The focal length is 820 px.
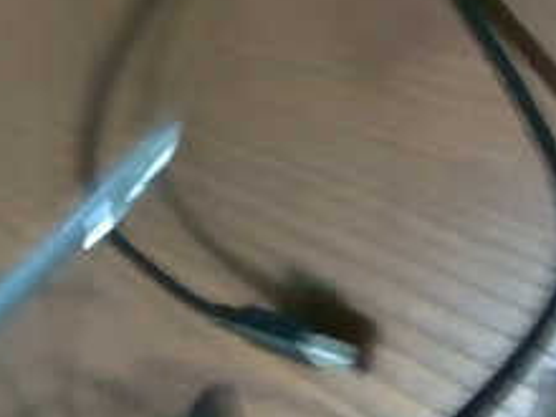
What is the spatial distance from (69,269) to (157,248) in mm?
46

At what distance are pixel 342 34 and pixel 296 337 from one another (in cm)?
7.9

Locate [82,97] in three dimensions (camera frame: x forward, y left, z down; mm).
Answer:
(273, 63, -37)

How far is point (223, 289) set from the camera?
234mm

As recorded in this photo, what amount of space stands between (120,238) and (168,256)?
0.02m

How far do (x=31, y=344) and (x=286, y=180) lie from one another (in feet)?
0.44

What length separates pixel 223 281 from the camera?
234mm

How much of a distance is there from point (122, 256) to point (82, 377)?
0.156 ft

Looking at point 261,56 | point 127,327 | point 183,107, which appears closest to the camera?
point 261,56

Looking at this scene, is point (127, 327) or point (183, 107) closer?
point (183, 107)

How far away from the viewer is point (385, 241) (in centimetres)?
19.6

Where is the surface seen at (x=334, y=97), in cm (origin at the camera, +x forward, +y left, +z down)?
(20.3, -1.5, -2.8)

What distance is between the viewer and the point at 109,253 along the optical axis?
268mm

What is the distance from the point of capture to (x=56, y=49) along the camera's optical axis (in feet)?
0.92

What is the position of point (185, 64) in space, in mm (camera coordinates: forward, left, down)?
(239, 26, -42)

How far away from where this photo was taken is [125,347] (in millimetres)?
266

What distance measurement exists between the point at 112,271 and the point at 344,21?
116mm

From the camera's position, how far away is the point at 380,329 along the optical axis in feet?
0.65

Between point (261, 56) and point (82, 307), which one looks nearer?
point (261, 56)

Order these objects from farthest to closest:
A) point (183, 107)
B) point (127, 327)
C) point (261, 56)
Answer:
point (127, 327)
point (183, 107)
point (261, 56)

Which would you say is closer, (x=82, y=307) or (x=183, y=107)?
(x=183, y=107)

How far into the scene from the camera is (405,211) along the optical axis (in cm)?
19.2

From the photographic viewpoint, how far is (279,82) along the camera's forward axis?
215mm
